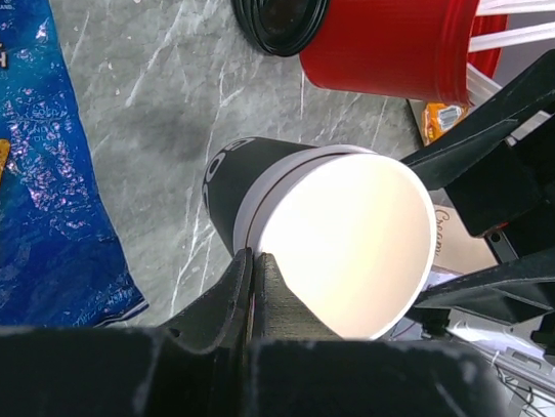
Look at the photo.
the round black lid at (281, 5) distance from viewpoint (inches) = 12.7
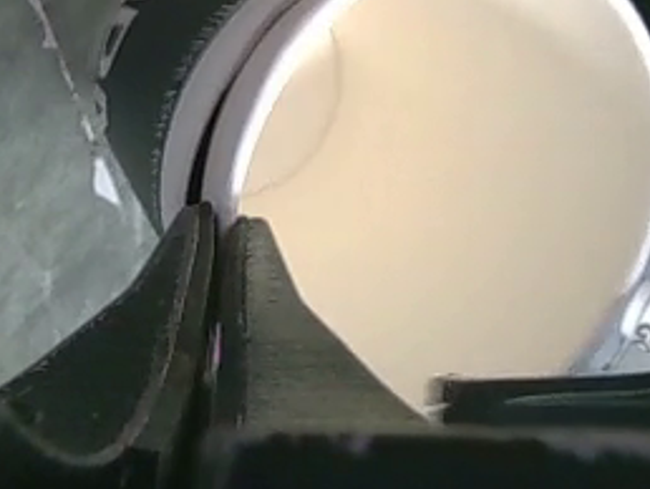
the spot at pixel (167, 39) distance from viewpoint (inches) = 7.2
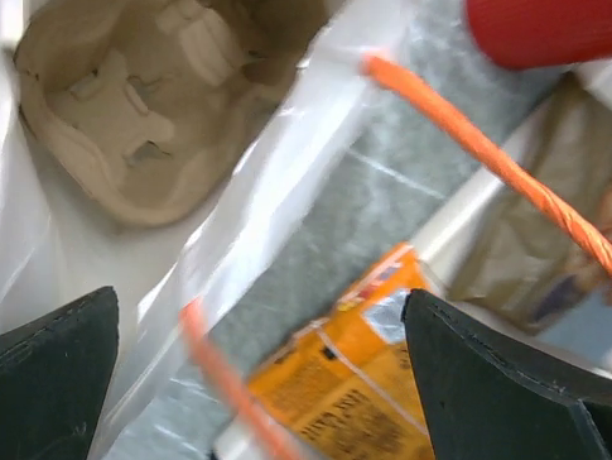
the spot at pixel (457, 66) distance from viewpoint (inches) = 15.9
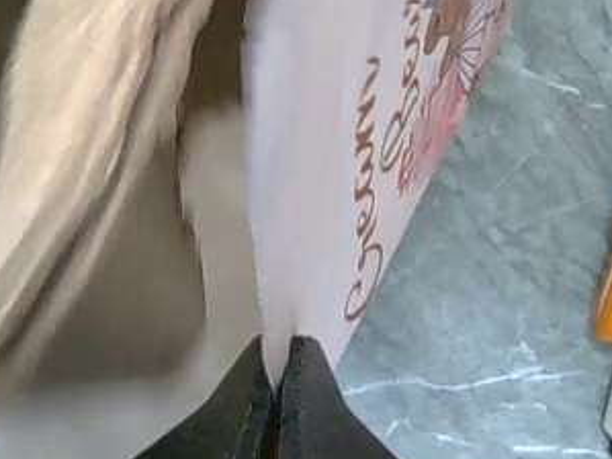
the spot at pixel (504, 187) distance from viewpoint (inches) = 16.1
